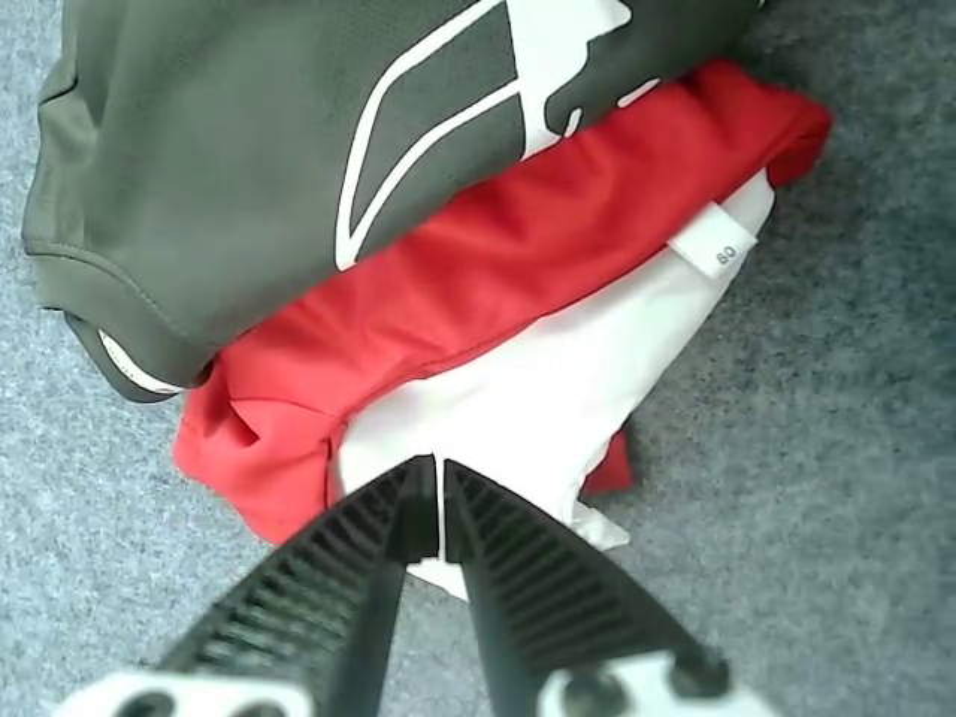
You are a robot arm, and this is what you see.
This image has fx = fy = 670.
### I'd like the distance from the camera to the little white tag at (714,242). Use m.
0.167 m

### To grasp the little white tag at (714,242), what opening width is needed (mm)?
15 mm

